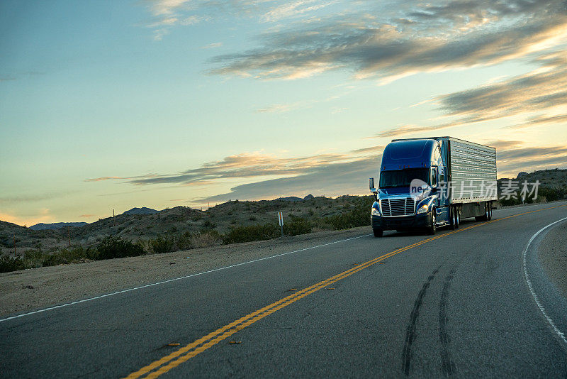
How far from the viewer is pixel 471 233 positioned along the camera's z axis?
23.1m

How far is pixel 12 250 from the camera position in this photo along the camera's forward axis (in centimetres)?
4088

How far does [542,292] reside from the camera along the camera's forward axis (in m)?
9.61

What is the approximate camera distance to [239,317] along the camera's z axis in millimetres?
7891

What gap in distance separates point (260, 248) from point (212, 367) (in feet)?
54.2

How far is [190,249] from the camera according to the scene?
1013 inches

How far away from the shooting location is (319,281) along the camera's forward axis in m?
11.2

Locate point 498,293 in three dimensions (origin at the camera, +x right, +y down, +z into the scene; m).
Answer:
(3.80, 1.84, 9.45)

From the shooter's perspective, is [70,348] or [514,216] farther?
[514,216]

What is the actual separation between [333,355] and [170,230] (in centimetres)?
4432

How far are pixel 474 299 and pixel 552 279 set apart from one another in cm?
319

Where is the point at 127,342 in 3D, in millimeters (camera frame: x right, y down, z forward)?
(-1954, 1919, 6711)

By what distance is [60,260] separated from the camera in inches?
881

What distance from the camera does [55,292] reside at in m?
12.2

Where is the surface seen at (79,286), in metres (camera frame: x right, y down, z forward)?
(-5.02, 2.38, 13.12)

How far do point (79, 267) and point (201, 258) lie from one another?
407 cm

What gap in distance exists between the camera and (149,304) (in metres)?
9.38

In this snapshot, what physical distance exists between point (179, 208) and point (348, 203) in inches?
965

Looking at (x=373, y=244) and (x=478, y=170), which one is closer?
(x=373, y=244)

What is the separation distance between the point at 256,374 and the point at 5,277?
43.6 feet

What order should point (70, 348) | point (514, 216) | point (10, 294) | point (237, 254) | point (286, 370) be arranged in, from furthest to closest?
point (514, 216) > point (237, 254) > point (10, 294) > point (70, 348) > point (286, 370)

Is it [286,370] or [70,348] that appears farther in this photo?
[70,348]

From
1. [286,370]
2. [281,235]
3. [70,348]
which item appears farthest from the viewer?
[281,235]
